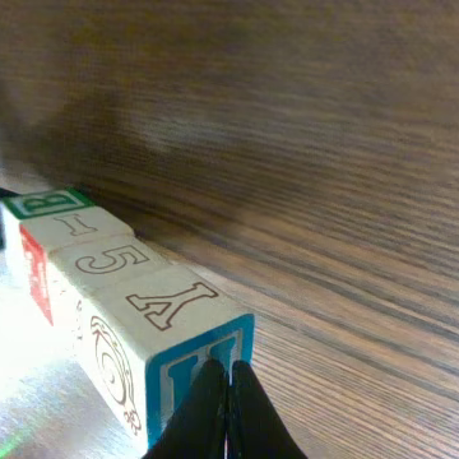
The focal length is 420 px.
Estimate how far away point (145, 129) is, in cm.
15.2
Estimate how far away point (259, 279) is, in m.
0.144
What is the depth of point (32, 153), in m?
0.194
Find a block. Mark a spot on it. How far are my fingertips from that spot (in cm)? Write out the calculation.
Where the fingertips would meet: at (222, 380), depth ≈ 9.5 cm
Block: at (52, 221), depth ≈ 14.8 cm
Forward = object depth - fingertip depth = 14.8 - 9.5 = 5.3 cm
Right of the fingertips ≈ -6.1 cm
Down from the fingertips ≈ -3.7 cm
Straight-line distance = √(forward² + right² + down²) = √(5.3² + (-6.1)² + (-3.7)²) = 8.9 cm
